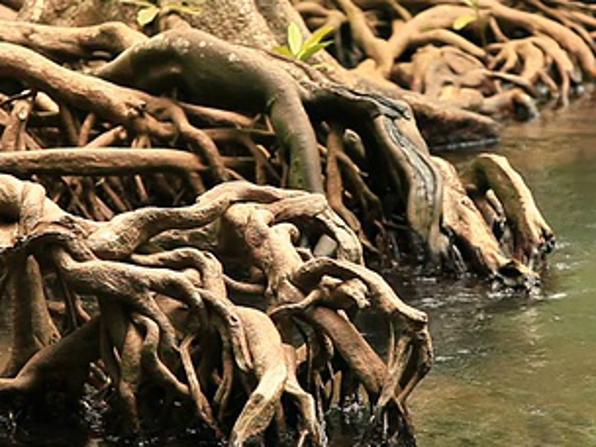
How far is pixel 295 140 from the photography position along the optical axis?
10625 mm

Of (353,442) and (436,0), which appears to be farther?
(436,0)

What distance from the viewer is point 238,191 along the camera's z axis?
8.69 meters

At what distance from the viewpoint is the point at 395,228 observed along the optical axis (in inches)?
431

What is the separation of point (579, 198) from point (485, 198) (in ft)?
4.65

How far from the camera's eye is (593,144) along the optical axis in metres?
14.1

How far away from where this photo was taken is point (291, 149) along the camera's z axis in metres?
10.6

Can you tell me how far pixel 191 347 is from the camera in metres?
7.71

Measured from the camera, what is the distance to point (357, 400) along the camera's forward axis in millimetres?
8181

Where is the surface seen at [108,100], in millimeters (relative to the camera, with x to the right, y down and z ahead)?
(-870, -564, 10852)

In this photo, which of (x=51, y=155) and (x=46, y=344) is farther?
(x=51, y=155)

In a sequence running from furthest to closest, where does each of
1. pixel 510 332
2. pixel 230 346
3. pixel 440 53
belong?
pixel 440 53, pixel 510 332, pixel 230 346

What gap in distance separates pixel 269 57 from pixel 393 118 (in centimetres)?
74

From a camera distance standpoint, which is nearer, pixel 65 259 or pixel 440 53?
pixel 65 259

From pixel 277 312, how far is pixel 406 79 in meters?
7.41

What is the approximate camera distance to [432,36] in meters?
15.7

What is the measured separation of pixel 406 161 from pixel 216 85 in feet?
3.31

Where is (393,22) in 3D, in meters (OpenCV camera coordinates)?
(0.66, -1.39, 16.31)

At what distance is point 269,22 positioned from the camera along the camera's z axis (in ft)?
41.4

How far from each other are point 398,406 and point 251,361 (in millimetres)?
532

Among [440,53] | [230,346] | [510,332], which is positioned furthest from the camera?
[440,53]

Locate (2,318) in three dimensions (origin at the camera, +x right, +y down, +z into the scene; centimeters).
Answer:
(-124, 40, 994)

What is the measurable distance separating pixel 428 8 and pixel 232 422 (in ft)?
29.4
